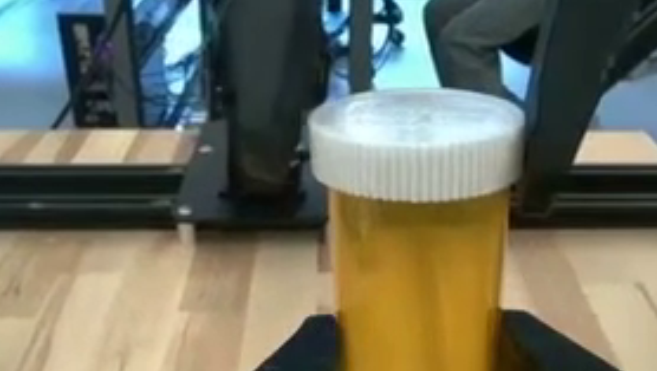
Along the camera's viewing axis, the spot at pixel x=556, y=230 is 58.2 cm out.
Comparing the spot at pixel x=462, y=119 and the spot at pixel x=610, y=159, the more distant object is the spot at pixel x=610, y=159.
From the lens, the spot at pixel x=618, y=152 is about 69.1 cm away.
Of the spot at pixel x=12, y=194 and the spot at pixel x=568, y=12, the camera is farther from the spot at pixel x=12, y=194.
